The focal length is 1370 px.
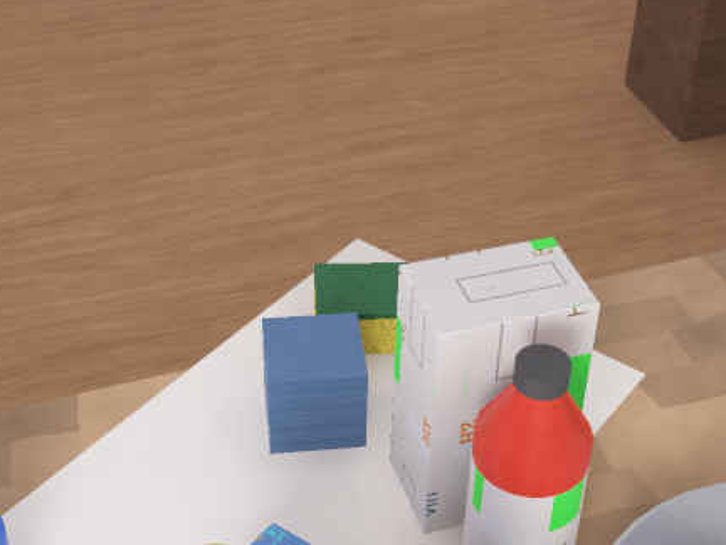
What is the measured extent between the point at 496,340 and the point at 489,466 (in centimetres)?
7.0

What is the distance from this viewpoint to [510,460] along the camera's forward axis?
0.718m

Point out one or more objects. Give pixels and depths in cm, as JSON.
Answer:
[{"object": "box", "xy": [473, 357], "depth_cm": 75.2}, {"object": "block", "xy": [315, 382], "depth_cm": 85.1}]

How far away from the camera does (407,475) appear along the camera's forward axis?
846 millimetres

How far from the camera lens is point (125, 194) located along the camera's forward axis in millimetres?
2674

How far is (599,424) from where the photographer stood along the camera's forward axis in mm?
911

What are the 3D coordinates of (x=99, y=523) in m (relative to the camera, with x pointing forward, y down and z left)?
(0.838, 0.152, 0.158)

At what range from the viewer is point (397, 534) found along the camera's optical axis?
0.834 m

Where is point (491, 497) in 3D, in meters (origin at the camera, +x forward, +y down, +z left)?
(0.738, 0.121, -0.070)

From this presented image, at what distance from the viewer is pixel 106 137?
2.829m

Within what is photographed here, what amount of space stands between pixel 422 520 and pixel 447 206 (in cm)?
186.3

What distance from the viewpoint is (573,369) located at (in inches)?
30.91

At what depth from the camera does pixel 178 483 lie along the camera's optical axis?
86.4 cm
